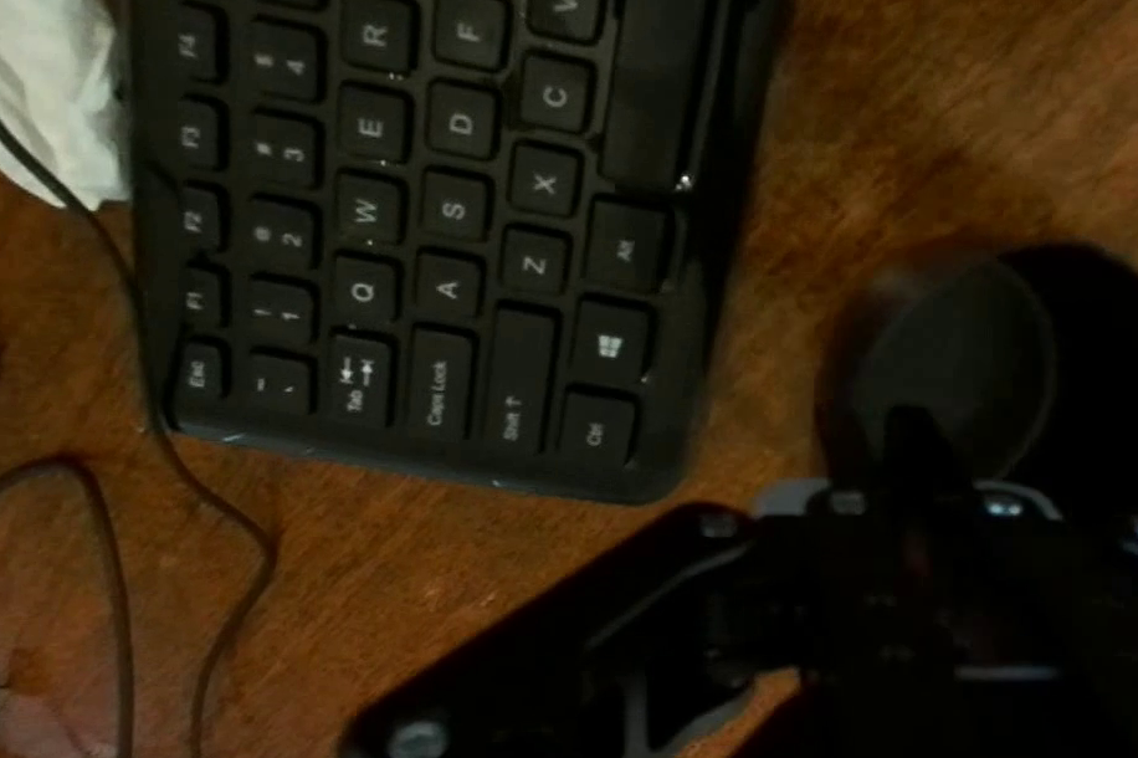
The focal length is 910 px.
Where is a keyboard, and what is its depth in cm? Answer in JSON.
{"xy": [447, 199], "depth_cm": 20.3}
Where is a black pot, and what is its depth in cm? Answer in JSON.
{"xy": [1006, 357], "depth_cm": 21.9}
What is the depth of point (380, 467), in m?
0.233
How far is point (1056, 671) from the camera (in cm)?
9.4
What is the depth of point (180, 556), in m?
0.275
